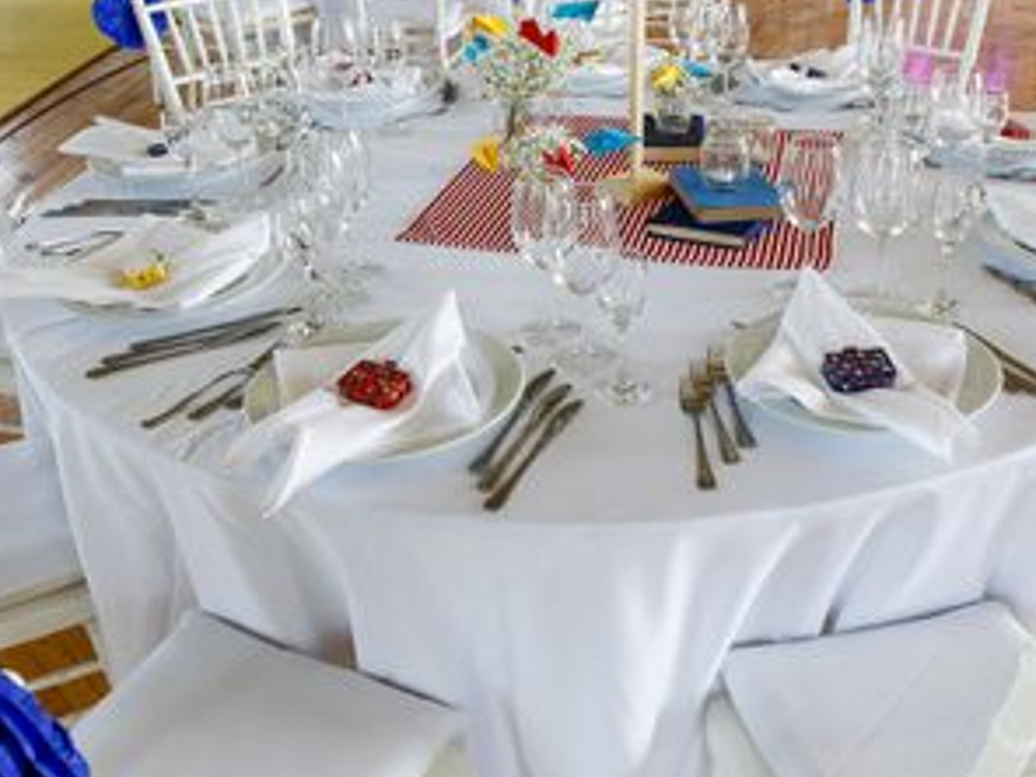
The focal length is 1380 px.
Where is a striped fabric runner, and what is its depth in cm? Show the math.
Location: (491, 218)
Edge pixels: (428, 204), (831, 236)
Size in the image = sqrt((831 - 428)**2 + (236 - 204)**2) = 404 px
Physical size ~ 60.4 cm
Depth = focal length * physical size / size in the image = 1380 * 60.4 / 404 = 206.3 cm
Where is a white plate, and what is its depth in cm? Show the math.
Location: (785, 407)
Edge pixels: (726, 362), (999, 379)
Size in the image = sqrt((999 - 726)**2 + (379 - 362)**2) = 274 px
Physical size ~ 31.1 cm
Depth = focal length * physical size / size in the image = 1380 * 31.1 / 274 = 156.6 cm
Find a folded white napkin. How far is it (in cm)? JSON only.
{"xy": [138, 250], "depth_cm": 188.6}
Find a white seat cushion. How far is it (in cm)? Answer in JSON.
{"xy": [890, 747], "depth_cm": 150.1}
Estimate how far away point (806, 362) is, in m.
1.569
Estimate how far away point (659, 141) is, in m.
2.239
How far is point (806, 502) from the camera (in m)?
1.413
